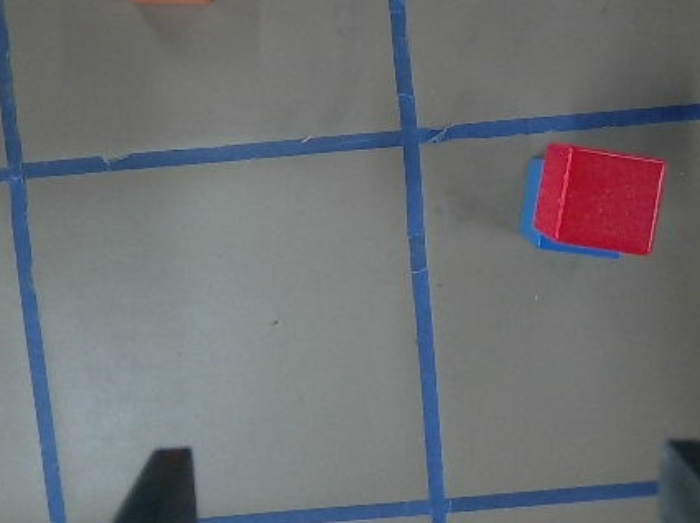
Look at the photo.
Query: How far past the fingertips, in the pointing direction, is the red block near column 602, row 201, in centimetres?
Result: about 22.4 centimetres
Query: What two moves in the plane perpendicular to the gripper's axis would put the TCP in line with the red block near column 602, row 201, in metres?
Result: 0.105 metres right; 0.030 metres up
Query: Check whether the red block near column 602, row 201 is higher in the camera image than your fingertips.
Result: yes
